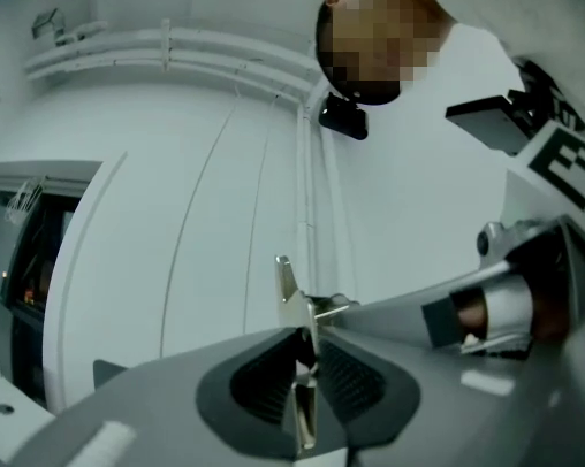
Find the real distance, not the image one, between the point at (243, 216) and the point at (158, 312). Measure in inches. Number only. 20.4
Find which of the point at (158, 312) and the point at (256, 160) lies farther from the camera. point at (256, 160)
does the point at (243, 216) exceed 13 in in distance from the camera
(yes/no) Yes
